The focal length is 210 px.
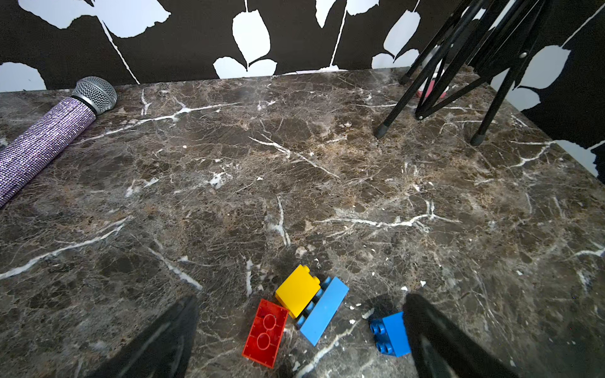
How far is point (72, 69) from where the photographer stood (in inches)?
15.50

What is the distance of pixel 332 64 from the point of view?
0.534 metres

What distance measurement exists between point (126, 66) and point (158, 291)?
1.359 ft

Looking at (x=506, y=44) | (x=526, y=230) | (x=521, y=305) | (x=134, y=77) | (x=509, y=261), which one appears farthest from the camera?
(x=506, y=44)

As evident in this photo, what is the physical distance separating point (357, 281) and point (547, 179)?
440 mm

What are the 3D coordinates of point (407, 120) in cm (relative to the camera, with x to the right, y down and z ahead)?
(23.4, -12.4, 44.9)

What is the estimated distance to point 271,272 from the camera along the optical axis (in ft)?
0.858

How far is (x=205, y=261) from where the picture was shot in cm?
26.0

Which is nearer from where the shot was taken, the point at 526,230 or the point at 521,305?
the point at 521,305

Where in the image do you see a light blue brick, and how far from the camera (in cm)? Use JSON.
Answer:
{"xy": [324, 306], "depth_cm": 22.0}

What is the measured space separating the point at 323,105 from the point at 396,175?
0.199 meters

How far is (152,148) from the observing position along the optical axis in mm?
340

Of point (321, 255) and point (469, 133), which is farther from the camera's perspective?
point (469, 133)

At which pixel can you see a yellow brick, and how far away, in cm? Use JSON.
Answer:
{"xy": [297, 289], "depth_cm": 22.5}

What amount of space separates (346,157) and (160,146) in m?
0.309

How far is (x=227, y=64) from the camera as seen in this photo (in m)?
0.466

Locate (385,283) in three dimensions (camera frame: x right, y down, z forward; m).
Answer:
(0.112, 0.119, 0.270)

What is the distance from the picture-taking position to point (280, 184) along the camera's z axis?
1.085 ft

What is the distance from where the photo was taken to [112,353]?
0.679 ft

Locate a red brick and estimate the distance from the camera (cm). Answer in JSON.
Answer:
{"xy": [264, 331], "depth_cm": 21.3}
